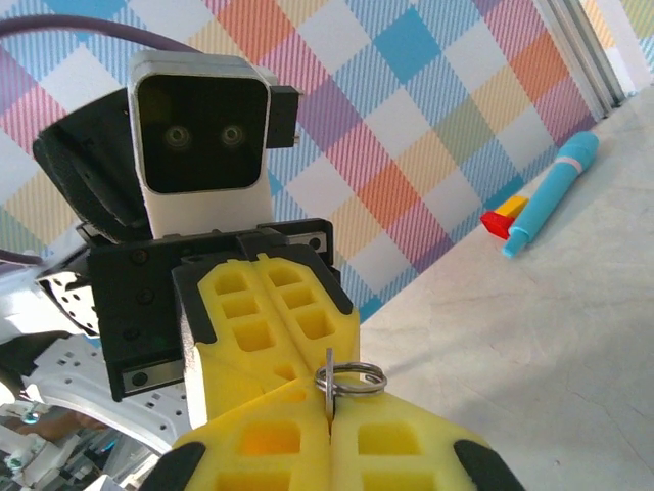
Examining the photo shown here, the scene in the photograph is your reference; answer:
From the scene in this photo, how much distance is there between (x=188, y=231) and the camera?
16.3 cm

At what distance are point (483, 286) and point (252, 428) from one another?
1.714 ft

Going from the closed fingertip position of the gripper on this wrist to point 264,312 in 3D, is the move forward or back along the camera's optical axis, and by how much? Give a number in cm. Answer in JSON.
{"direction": "forward", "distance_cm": 2.5}

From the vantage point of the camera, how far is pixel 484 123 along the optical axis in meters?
0.71

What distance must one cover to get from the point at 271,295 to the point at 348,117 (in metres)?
0.59

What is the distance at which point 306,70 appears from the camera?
635 millimetres

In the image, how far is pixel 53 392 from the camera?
1.297 ft

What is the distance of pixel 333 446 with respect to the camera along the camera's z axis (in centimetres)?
6.2

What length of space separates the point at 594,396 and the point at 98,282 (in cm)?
38.1

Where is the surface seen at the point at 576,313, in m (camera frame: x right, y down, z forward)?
(0.261, 0.068, 0.408)

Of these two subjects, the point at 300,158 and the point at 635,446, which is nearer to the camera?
the point at 635,446

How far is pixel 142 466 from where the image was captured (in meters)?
0.77

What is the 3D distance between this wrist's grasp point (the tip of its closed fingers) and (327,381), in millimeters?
15

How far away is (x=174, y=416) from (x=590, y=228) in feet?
1.71

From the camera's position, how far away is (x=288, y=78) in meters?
0.63

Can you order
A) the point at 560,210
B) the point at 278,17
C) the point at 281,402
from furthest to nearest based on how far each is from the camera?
1. the point at 278,17
2. the point at 560,210
3. the point at 281,402

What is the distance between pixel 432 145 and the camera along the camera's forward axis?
0.70 metres

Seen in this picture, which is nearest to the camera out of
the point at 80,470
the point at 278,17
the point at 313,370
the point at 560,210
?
the point at 313,370

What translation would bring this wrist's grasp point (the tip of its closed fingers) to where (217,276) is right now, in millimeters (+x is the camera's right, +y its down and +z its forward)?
(-35, -26, 36)

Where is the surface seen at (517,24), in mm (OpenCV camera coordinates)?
(333, -380, 678)

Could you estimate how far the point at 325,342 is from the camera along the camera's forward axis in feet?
0.37

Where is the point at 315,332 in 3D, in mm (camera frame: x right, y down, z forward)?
(-2, 26, 121)

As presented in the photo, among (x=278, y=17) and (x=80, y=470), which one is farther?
(x=80, y=470)

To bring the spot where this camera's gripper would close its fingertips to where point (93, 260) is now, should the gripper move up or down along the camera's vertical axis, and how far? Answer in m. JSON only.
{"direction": "up", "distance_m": 0.031}

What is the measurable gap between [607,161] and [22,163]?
856 millimetres

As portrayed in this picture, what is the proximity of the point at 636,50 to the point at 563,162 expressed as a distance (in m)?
0.26
